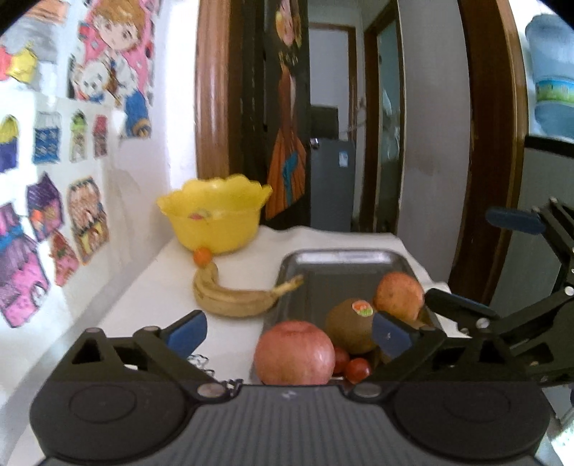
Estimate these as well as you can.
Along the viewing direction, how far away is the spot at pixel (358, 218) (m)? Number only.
2.573
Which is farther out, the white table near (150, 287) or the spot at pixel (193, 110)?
spot at pixel (193, 110)
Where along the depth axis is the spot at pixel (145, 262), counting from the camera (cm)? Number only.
44.2
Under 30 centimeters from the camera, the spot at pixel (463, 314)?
yes
